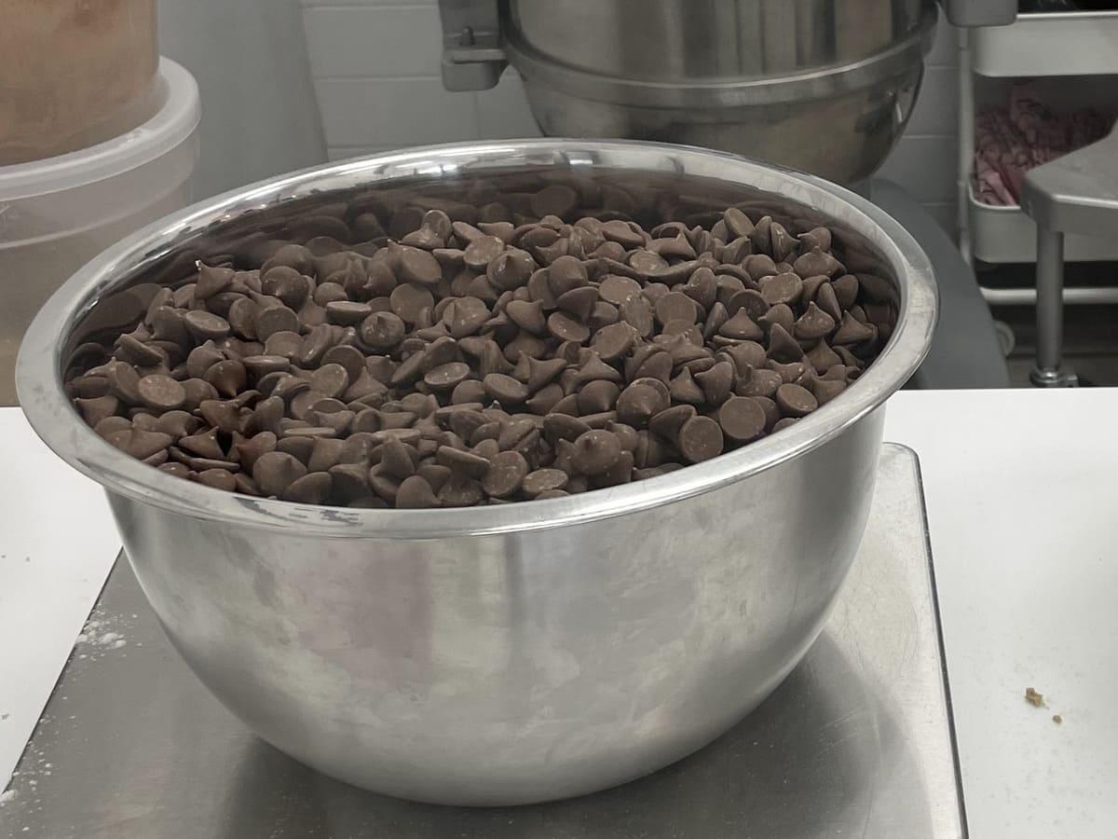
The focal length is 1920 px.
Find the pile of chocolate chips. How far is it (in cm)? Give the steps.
Pixel: (481, 357)
Edge pixels: (73, 396), (894, 312)
Apparent span = √((894 - 73)² + (396 - 312)²) = 825 px
Physical span ≈ 28.5 cm
Distance from the camera = focal length · physical span / apparent span = 1920 · 28.5 / 825 = 66.3 cm
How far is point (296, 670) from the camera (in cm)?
57.7
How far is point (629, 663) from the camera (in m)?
0.57
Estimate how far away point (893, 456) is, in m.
0.78
